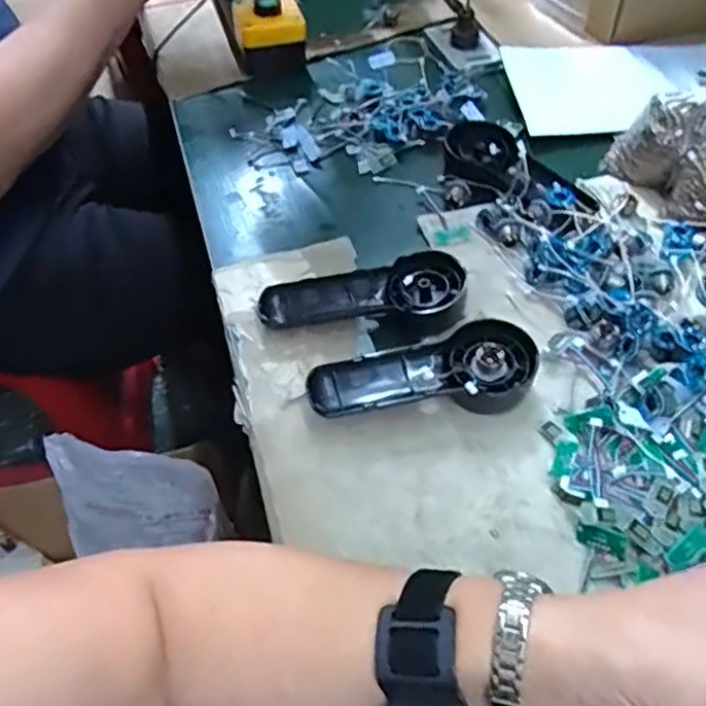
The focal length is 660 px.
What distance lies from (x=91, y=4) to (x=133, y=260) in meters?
0.32

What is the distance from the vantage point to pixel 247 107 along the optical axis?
68.9 cm

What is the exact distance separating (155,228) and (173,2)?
0.29 metres

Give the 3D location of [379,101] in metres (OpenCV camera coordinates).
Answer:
(0.026, -0.251, 0.661)

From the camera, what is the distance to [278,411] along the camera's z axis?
1.473 feet

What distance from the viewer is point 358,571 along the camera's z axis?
0.31m

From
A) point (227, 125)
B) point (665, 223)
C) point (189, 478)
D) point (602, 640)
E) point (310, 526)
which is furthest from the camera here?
point (189, 478)

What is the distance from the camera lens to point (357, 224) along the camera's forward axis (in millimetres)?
576

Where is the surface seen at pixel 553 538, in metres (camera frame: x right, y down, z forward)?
(0.119, 0.110, 0.393)

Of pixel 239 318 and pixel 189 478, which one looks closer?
pixel 239 318

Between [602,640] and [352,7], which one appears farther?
[352,7]

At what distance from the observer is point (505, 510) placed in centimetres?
40.5

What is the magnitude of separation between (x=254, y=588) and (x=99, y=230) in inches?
24.58

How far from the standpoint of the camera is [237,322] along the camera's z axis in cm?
50.1

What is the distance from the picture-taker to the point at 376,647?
0.944ft

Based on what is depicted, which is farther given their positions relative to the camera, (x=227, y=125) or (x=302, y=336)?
(x=227, y=125)

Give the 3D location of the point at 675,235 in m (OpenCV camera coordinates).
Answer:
(0.258, -0.094, 0.530)

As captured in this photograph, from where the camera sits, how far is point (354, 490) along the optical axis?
1.353ft

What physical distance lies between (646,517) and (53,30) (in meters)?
0.60

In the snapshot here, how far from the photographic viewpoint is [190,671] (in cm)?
31.1

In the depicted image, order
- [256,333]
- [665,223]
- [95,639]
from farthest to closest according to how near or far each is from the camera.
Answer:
[665,223], [256,333], [95,639]

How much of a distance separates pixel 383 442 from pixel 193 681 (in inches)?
7.13

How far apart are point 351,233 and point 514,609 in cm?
36.9
